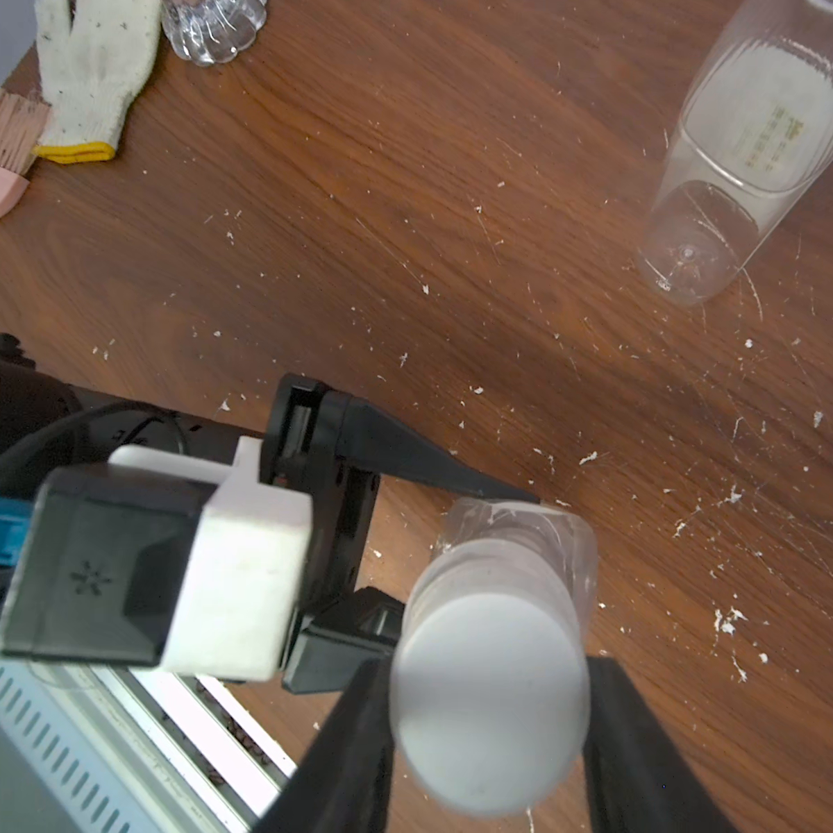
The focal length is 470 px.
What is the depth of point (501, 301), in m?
0.330
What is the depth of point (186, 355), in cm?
35.5
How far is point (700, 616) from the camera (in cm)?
28.0
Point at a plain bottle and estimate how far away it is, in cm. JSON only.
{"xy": [752, 159], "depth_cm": 18.7}
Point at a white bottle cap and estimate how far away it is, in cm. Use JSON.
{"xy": [490, 703], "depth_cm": 8.4}
